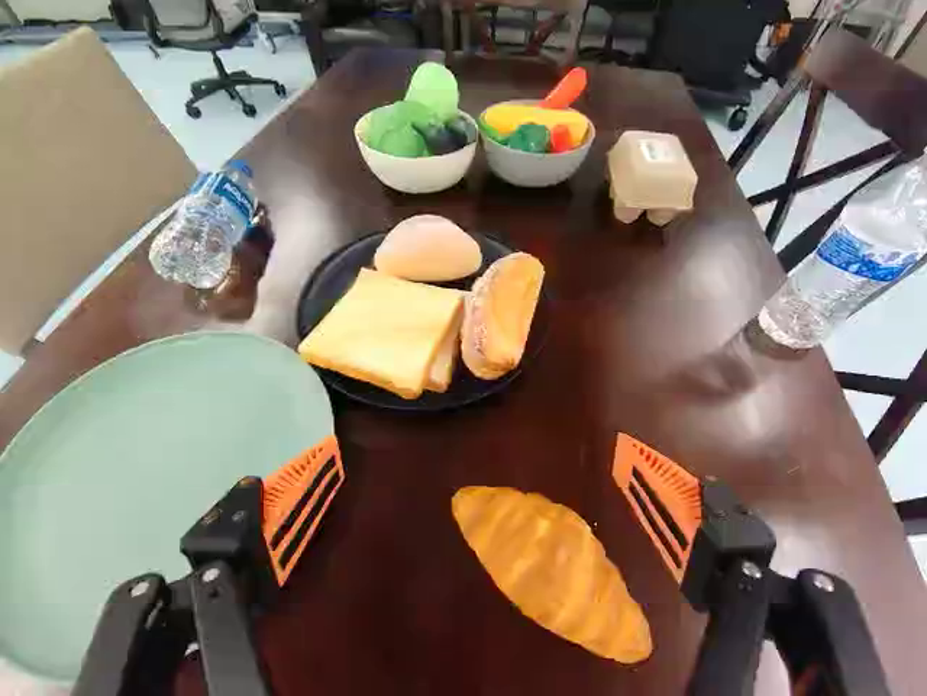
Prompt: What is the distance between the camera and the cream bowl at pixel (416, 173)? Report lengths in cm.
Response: ~44.2 cm

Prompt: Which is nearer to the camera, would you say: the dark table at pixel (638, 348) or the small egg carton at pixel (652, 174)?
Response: the dark table

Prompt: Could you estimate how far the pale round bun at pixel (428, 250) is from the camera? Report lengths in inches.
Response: ~13.9 in

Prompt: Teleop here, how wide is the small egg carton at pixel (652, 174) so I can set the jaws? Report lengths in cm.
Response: ~10.9 cm

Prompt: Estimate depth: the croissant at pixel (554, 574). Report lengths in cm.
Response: ~20.1 cm

